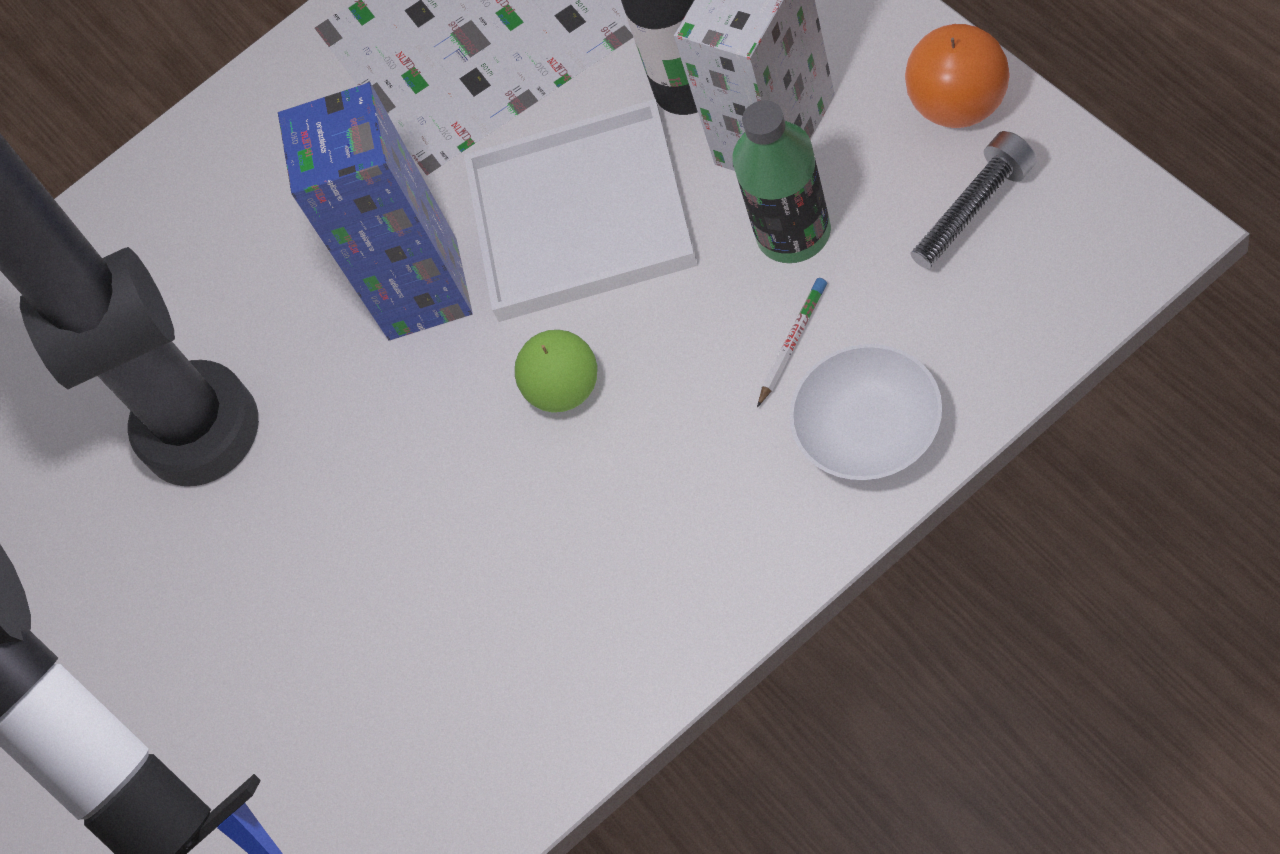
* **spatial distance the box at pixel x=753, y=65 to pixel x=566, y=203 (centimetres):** 24
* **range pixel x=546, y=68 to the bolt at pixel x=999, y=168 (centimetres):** 41
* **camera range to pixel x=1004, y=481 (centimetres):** 222
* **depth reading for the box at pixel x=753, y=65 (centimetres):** 146
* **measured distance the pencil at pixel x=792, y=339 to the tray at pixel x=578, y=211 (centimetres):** 23
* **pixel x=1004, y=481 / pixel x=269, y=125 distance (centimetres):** 94
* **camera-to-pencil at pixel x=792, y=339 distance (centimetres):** 152
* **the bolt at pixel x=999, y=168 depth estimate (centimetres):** 153
